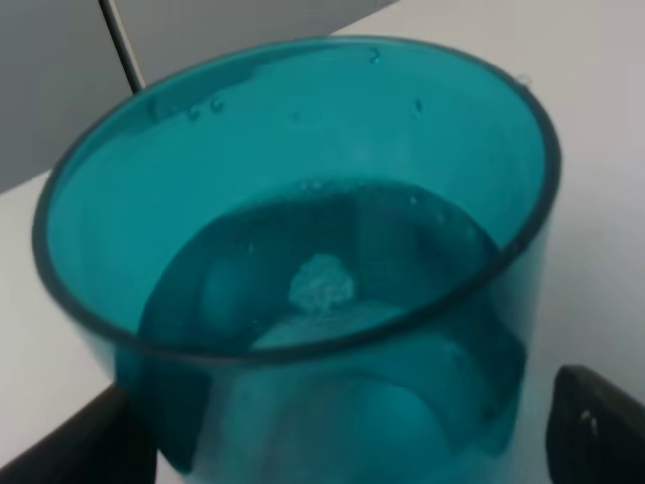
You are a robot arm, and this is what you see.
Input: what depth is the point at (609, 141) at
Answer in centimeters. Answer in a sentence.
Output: The scene depth at the point at (609, 141) is 24.9 cm.
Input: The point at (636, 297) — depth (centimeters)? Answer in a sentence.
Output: Relative to the camera, the point at (636, 297) sits at a depth of 19.0 cm.
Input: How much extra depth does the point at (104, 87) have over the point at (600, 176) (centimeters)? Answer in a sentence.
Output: Seen from the camera, the point at (104, 87) lies further off than the point at (600, 176) by about 16.7 cm.
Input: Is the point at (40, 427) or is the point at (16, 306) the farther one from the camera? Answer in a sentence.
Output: Given the point at (40, 427) and the point at (16, 306), the farther one from the lens is the point at (16, 306).
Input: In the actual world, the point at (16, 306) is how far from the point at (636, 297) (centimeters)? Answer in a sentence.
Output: Taking depth into account, the point at (16, 306) and the point at (636, 297) are 21.6 cm apart.
